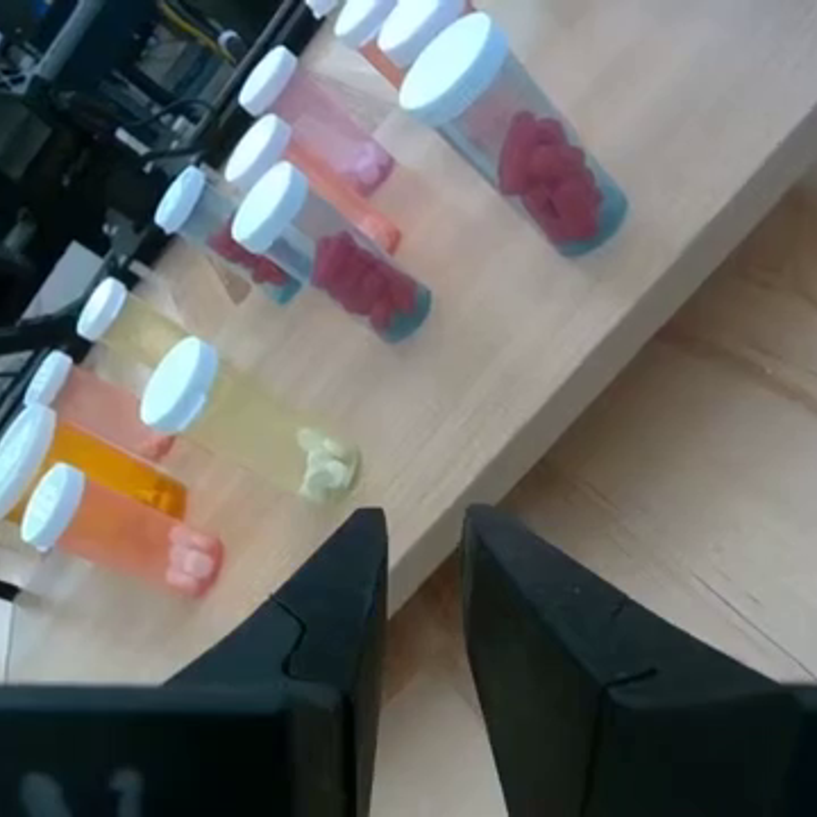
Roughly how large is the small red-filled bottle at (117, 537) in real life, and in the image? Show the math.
Real span: about 7.0 cm
Edge pixels: (33, 497), (213, 584)
Apparent span = sqrt((213 - 33)^2 + (584 - 497)^2) = 200 px
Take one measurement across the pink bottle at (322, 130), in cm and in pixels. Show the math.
Real span: about 6.7 cm
Edge pixels: (254, 68), (380, 182)
Apparent span = sqrt((380 - 254)^2 + (182 - 68)^2) = 170 px
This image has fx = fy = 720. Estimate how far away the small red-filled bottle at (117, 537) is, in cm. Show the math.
Distance = focal length * real span / apparent span = 720 * 7.0 / 200 = 25.2 cm
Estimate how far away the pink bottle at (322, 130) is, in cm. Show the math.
Distance = focal length * real span / apparent span = 720 * 6.7 / 170 = 28.4 cm
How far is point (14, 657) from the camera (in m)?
0.38
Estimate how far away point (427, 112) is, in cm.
16.2
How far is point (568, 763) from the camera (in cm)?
6.2
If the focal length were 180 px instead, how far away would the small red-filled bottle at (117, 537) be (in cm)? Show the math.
Distance = focal length * real span / apparent span = 180 * 7.0 / 200 = 6.3 cm
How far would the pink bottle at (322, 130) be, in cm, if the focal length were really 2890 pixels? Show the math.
Distance = focal length * real span / apparent span = 2890 * 6.7 / 170 = 113.9 cm
